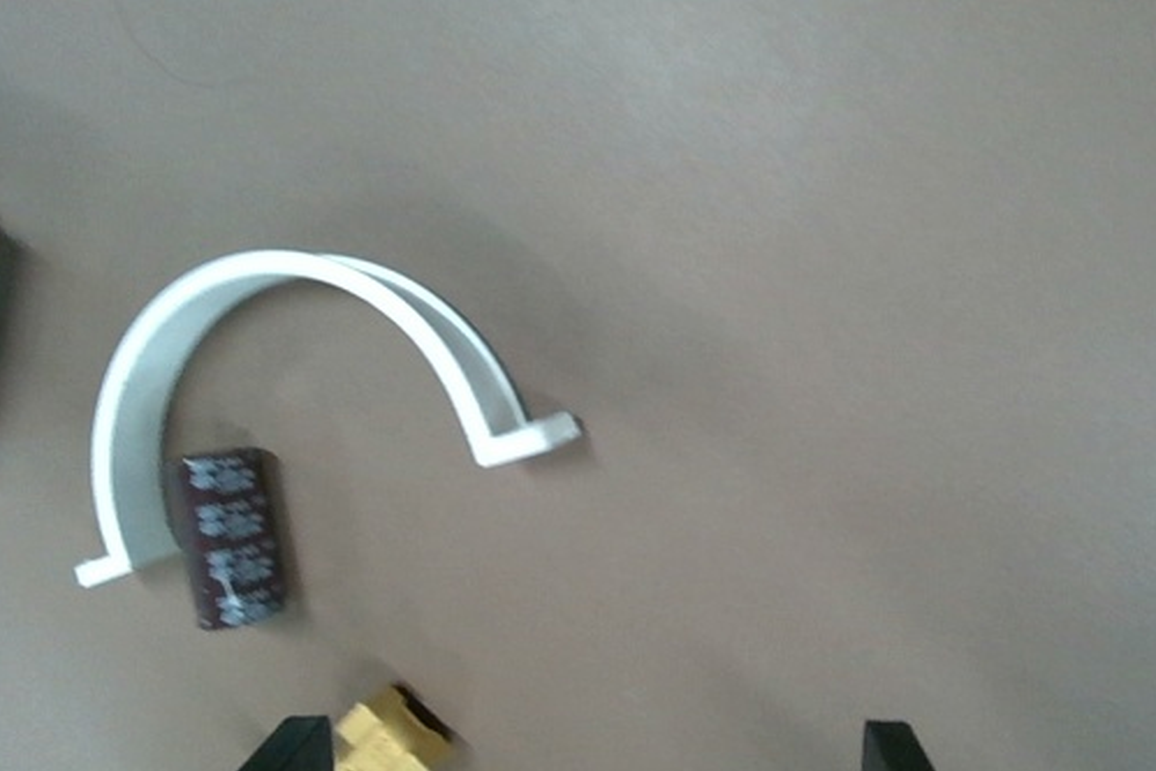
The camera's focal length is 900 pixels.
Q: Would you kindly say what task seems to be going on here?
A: Possibly picking up small parts
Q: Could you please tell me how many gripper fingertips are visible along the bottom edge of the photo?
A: Two
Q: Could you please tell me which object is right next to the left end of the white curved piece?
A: A dark maroon cylinder with pale printing is next to it.
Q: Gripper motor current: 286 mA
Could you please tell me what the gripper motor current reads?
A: 286 mA
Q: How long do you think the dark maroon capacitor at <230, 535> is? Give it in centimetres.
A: 6.2
